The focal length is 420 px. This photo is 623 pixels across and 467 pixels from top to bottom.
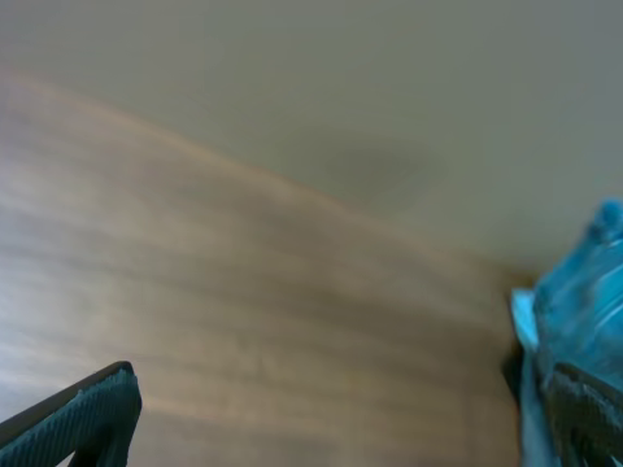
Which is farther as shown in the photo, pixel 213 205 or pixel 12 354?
pixel 213 205

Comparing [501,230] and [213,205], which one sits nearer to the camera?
[213,205]

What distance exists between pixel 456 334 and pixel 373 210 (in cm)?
25.4

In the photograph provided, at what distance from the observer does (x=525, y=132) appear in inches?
22.61

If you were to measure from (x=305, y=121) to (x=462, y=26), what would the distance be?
0.774 feet

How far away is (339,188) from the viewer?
0.704 m

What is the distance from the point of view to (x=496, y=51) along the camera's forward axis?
0.484m

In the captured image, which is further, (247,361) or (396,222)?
(396,222)

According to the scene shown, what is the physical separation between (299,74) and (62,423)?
1.710 feet

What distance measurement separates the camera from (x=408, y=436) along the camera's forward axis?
0.550m

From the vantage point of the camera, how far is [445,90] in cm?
53.4

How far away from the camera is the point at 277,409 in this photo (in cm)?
49.2

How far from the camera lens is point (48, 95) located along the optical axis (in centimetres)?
57.9

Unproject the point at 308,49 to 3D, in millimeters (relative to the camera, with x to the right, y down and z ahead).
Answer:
(-3, -222, 510)

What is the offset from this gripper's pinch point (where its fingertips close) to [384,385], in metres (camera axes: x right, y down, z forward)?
(0.095, 0.177, 0.481)

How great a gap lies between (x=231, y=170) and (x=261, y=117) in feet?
0.335

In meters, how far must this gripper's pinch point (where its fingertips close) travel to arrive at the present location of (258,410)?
0.427

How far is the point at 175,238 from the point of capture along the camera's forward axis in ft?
1.813

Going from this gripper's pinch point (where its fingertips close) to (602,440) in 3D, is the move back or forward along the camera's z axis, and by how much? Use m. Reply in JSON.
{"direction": "back", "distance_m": 0.023}

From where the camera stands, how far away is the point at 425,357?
0.636m

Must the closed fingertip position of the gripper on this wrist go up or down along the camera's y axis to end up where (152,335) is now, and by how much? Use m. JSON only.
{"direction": "down", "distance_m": 0.078}

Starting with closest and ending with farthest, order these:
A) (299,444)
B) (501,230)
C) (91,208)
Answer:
(299,444) → (91,208) → (501,230)

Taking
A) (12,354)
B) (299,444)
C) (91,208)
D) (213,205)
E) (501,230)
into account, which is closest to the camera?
(12,354)

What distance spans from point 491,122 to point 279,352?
1.378 feet

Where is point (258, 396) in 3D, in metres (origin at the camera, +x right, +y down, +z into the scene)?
(-0.060, 0.188, 0.491)

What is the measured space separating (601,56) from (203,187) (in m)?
0.541

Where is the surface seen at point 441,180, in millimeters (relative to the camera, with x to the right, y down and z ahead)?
(212, -85, 668)
